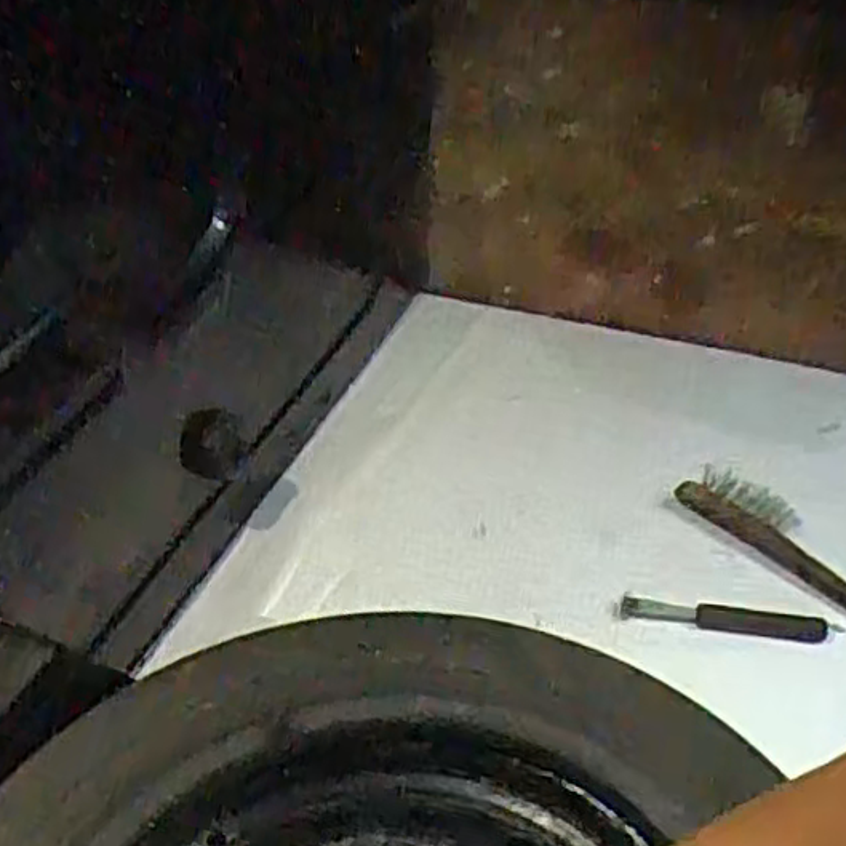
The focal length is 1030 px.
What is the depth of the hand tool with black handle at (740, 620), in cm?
85.6
